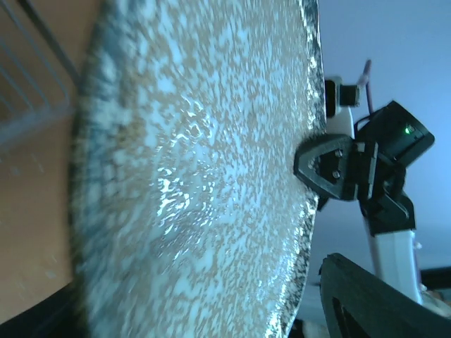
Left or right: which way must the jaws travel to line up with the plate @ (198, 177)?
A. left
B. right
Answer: A
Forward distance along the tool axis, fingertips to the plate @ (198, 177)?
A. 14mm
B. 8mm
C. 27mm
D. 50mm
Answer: C
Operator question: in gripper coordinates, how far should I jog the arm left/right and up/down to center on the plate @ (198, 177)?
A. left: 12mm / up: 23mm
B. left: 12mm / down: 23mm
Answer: A
